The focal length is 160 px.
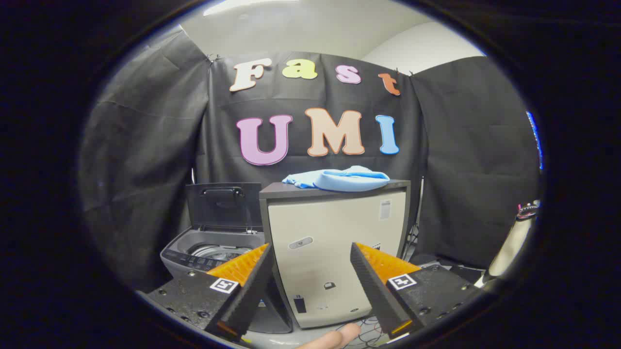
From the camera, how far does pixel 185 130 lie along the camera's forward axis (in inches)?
21.41

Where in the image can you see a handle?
(221, 193)

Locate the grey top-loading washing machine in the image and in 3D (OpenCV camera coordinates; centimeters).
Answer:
(213, 252), at (-42.8, 35.0, 51.3)

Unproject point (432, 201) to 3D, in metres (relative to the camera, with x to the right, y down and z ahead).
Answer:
(0.920, 0.183, 0.979)

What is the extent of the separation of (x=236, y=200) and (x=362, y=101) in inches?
37.88

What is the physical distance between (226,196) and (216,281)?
0.567 m

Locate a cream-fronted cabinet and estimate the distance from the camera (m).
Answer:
(335,252), 0.366 m

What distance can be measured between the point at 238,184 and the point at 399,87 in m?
1.392

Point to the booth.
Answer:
(465, 160)

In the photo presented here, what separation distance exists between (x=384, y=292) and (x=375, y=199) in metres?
0.335

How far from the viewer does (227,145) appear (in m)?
0.775

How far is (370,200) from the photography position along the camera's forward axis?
0.370m

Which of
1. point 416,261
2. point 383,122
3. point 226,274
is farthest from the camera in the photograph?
point 416,261

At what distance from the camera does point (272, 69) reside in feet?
2.410

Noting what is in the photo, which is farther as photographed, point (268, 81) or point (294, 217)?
point (268, 81)

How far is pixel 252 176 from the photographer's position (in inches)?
31.93

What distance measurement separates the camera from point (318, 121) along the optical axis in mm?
811

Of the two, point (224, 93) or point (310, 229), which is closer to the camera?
point (310, 229)

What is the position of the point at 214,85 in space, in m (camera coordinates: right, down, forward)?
(-0.622, -0.685, 0.667)

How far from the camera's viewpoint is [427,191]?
3.320 ft

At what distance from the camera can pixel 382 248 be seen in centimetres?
40.1
